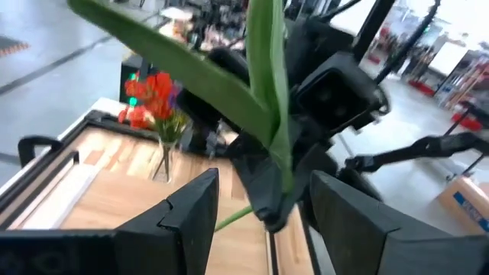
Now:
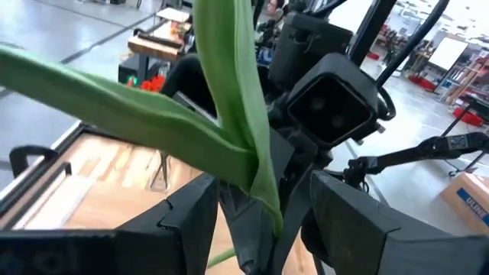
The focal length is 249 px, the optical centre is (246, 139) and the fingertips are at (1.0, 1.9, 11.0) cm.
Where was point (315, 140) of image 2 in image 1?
[320, 125]
